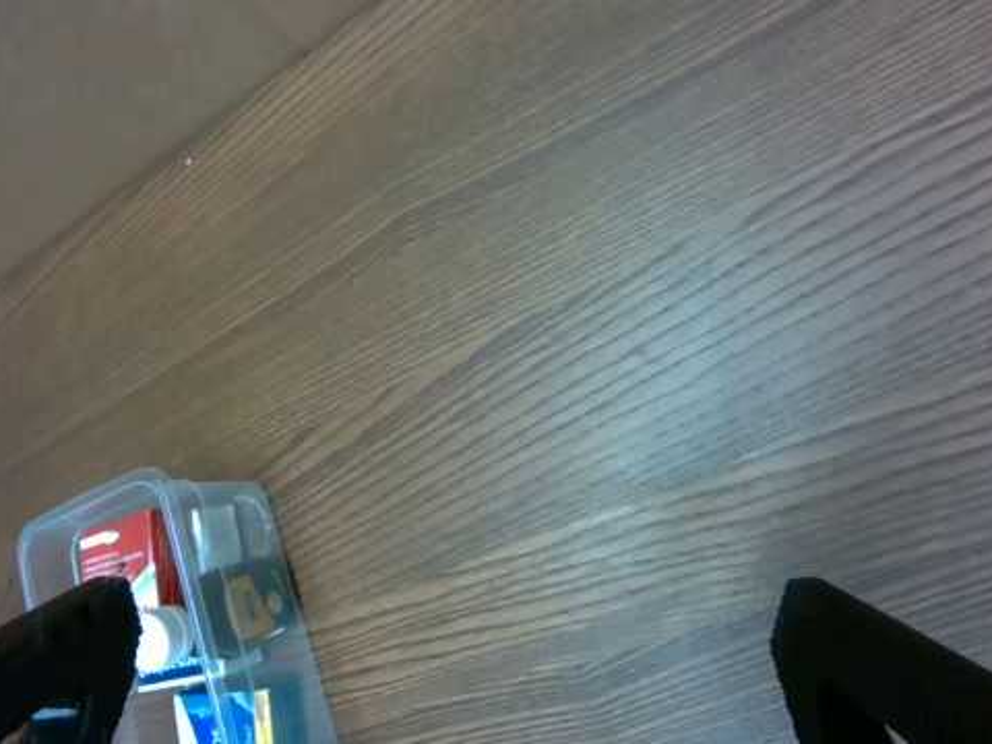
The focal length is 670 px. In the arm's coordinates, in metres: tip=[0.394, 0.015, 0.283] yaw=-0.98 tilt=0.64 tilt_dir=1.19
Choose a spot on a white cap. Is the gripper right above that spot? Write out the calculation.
White cap: at (166, 621)
Going straight down, the gripper lands at: (656, 478)
Gap right in the image ≈ -0.274 m
Gap up in the image ≈ -0.089 m
Image right, in the arm's axes = (cos(yaw), sin(yaw)) = (cos(-0.98), sin(-0.98)) = (0.557, -0.830)
Image up, in the arm's axes = (-sin(yaw), cos(yaw)) = (0.830, 0.557)
Move = gap right × image right + gap up × image up = -0.274 × (0.557, -0.830) + (-0.089) × (0.830, 0.557) = (-0.226, 0.178) m
Goal = tip + move = (0.394, 0.015) + (-0.226, 0.178) = (0.168, 0.193) m
Length of the move = √((-0.226)² + 0.178²) = 0.288 m
Lined up (within 0.02 m)? 0.288 ≥ 0.02, so no
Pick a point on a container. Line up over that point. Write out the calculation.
Container: at (238, 592)
Going straight down, the gripper lands at: (656, 478)
Gap right in the image ≈ -0.241 m
Gap up in the image ≈ -0.074 m
Image right, in the arm's axes = (cos(yaw), sin(yaw)) = (cos(-0.98), sin(-0.98)) = (0.557, -0.830)
Image up, in the arm's axes = (-sin(yaw), cos(yaw)) = (0.830, 0.557)
Move = gap right × image right + gap up × image up = -0.241 × (0.557, -0.830) + (-0.074) × (0.830, 0.557) = (-0.196, 0.159) m
Goal = tip + move = (0.394, 0.015) + (-0.196, 0.159) = (0.198, 0.174) m
Length of the move = √((-0.196)² + 0.159²) = 0.252 m
Lined up already (within 0.02 m)? 0.252 ≥ 0.02, so no
